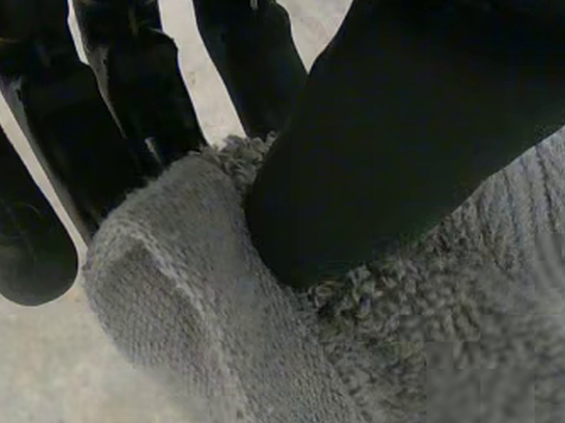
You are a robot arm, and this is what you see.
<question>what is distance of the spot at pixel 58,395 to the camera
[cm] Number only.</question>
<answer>56.5</answer>
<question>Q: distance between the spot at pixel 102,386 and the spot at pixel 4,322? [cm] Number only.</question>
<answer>11.2</answer>
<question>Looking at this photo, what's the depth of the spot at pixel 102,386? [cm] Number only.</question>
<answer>56.7</answer>
